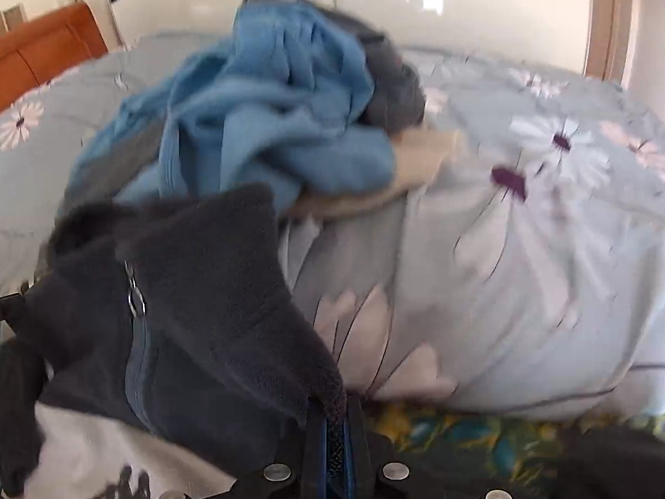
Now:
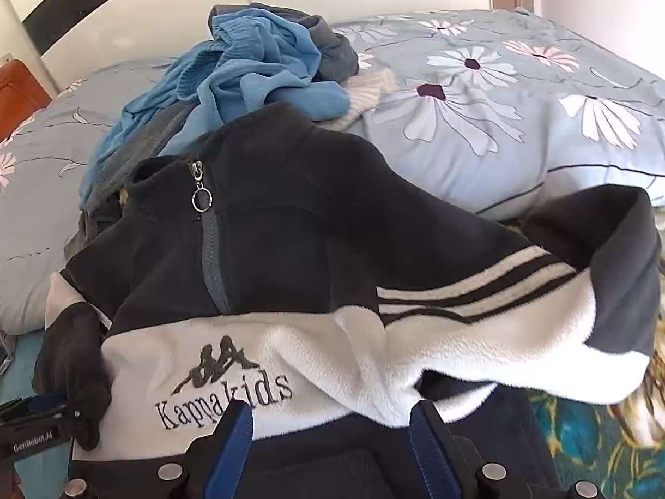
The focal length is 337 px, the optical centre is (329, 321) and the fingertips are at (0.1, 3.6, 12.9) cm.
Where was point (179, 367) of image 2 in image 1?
[99, 472]
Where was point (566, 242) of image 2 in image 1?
out of view
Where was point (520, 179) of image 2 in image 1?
[588, 375]
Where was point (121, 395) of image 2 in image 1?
[47, 466]
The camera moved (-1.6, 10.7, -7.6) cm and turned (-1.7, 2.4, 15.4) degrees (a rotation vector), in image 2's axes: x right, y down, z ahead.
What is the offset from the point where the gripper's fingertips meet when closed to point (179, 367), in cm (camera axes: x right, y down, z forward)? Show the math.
Match in image 1: (99, 472)
Lens distortion: too large to triangulate
Depth by eye ≈ 24.9 cm
Right of the camera ≈ -12.1 cm
Down from the camera ≈ 3.7 cm
From the fingertips = (right, down, depth) - fingertips = (-12.1, 3.7, 24.9) - (0.1, 3.6, 12.9) = (-12.2, 0.1, 12.0) cm
Is that point where the fingertips would close? no
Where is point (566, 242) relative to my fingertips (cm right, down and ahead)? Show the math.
Match in image 1: out of view, so can't triangulate
Depth by eye ≈ 18.4 cm
Right of the camera ≈ 16.3 cm
Down from the camera ≈ -5.4 cm
From the fingertips = (right, down, depth) - fingertips = (16.3, -5.4, 18.4) - (0.1, 3.6, 12.9) = (16.2, -9.0, 5.5) cm
Is that point where the fingertips would close? no
